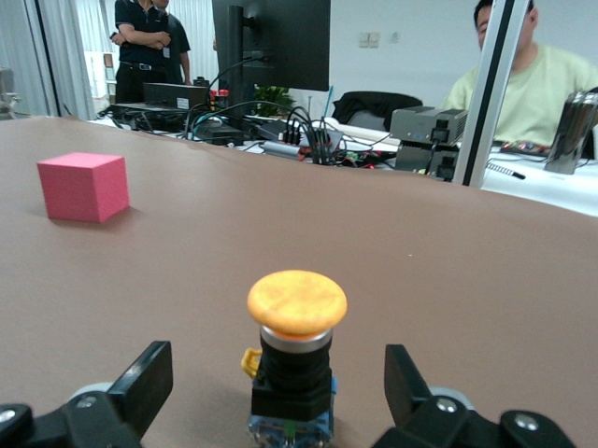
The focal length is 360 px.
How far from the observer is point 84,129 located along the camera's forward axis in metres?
0.94

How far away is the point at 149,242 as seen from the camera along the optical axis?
34.4 cm

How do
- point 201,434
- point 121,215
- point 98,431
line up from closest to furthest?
point 98,431 < point 201,434 < point 121,215

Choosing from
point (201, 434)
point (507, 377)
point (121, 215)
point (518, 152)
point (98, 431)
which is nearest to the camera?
point (98, 431)

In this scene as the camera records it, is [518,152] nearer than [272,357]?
No

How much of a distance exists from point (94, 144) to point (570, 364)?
2.804ft

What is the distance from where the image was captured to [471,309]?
272 mm

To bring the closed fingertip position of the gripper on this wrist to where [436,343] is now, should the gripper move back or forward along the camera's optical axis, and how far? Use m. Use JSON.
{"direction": "forward", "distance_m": 0.068}

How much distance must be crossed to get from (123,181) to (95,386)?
28.7 cm

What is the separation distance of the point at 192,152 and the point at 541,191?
679 mm

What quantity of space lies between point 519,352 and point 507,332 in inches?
0.77

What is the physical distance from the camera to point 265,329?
13.1cm

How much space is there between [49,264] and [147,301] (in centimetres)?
10.7

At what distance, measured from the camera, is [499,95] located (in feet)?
1.60

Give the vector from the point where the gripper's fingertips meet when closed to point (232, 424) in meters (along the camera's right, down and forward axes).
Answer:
(-0.023, 0.031, 0.006)

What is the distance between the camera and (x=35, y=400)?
17.6 cm

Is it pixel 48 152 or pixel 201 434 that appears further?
pixel 48 152

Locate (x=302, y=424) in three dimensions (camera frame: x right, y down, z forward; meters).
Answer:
(0.000, 0.079, 0.145)

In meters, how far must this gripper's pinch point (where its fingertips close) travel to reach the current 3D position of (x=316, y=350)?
0.04

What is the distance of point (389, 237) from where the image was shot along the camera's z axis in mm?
391

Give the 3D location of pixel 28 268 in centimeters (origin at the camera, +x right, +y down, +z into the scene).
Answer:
(-22.0, 3.2, 28.8)

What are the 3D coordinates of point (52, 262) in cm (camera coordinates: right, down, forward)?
(-20.7, 2.9, 29.8)

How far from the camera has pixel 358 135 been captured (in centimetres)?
116.7

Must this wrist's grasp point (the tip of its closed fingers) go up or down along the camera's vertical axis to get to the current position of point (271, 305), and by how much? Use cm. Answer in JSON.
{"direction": "up", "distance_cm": 3.5}

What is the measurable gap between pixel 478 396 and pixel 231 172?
50.4 cm

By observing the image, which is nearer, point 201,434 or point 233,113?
point 201,434

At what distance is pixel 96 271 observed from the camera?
0.956ft
